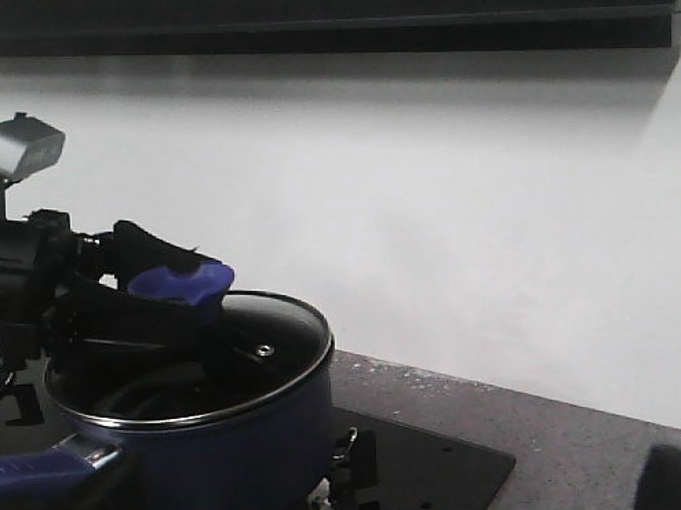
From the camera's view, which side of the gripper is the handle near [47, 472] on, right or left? Left
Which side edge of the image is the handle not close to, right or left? Right
